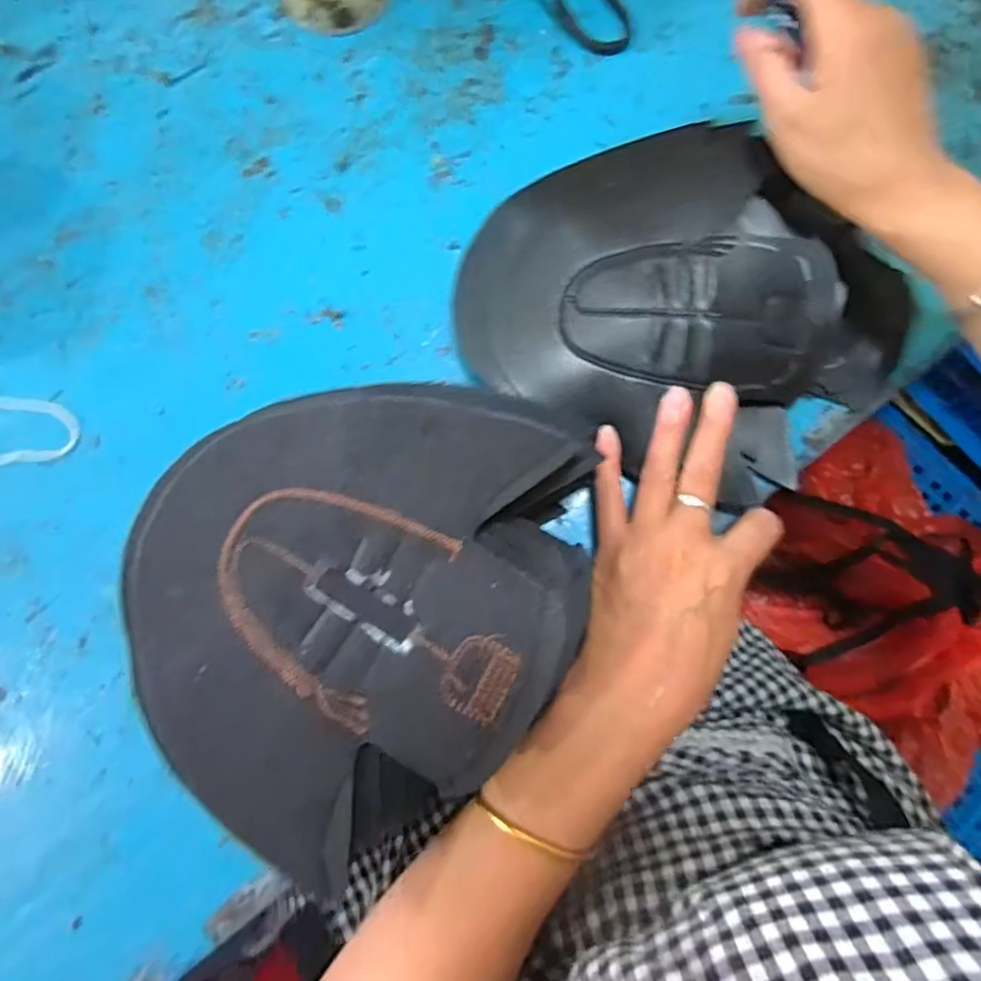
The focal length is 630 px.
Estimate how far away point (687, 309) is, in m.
0.328
